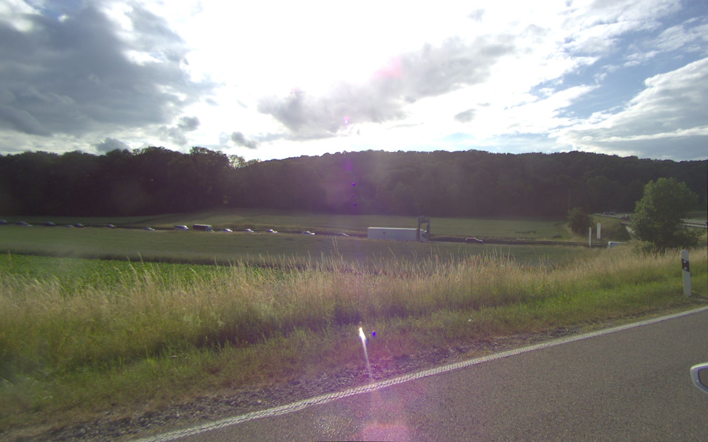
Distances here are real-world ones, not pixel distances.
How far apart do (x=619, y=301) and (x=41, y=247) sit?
49336 mm

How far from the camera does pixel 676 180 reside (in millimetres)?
36862

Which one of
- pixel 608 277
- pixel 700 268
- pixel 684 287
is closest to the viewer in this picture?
pixel 684 287

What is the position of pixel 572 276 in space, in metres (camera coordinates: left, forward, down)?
(-5.46, 9.16, 1.27)

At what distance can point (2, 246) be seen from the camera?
3956cm

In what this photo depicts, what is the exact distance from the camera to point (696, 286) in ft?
30.0

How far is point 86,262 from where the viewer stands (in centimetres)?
2702

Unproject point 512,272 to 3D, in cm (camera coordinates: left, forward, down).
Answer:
(-386, 898, 117)

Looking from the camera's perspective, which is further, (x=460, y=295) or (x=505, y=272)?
(x=505, y=272)

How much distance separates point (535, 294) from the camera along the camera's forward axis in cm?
784

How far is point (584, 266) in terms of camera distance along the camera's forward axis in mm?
10530

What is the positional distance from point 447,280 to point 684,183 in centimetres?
4315

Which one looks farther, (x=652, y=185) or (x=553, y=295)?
(x=652, y=185)

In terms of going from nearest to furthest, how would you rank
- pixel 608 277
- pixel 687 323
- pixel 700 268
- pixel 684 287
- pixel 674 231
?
1. pixel 687 323
2. pixel 684 287
3. pixel 608 277
4. pixel 700 268
5. pixel 674 231

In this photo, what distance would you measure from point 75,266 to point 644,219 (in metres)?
52.4

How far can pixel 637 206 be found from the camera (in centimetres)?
3776

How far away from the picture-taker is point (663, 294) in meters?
8.04

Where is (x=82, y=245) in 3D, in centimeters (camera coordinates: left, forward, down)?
(2912, 3854, 223)

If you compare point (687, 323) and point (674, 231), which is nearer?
point (687, 323)

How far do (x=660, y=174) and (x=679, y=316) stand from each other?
40.4 meters

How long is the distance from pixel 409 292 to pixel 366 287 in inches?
32.1

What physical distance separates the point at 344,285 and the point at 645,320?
4.95 m

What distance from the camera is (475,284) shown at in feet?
25.7
